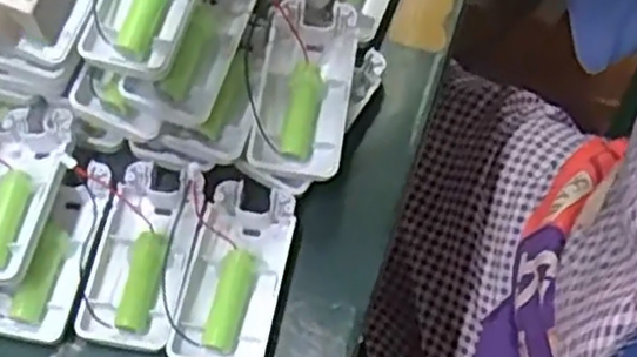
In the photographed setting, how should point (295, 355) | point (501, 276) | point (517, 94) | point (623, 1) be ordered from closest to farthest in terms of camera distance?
point (295, 355)
point (623, 1)
point (501, 276)
point (517, 94)

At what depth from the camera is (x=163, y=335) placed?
0.384 metres

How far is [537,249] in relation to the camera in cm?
54.7

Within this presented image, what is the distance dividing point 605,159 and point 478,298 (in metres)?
0.136

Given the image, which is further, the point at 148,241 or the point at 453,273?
the point at 453,273

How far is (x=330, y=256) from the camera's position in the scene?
417 mm

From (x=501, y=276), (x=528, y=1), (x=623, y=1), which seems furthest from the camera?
(x=528, y=1)

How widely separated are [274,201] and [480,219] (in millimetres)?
263

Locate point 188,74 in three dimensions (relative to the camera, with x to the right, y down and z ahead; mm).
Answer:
(-64, -51, 407)

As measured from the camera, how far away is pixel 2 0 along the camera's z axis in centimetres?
23.5

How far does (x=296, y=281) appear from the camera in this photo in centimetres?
40.6

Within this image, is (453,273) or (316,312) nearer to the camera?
(316,312)

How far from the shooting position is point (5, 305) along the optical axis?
1.283 feet

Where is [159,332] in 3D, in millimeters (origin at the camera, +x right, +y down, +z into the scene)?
(-75, 73, 386)

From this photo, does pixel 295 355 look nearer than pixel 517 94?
Yes

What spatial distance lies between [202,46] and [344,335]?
0.157 m

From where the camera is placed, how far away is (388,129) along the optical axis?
0.436 m

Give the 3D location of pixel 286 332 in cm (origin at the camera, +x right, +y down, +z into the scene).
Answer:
(-1.6, 7.4, 39.5)

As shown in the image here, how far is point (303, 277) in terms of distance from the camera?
1.339 ft

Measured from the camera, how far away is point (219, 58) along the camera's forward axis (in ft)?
1.340

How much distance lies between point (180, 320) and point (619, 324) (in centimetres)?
19.5

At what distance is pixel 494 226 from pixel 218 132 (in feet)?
0.926

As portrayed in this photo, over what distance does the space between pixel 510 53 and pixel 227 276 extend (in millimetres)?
990
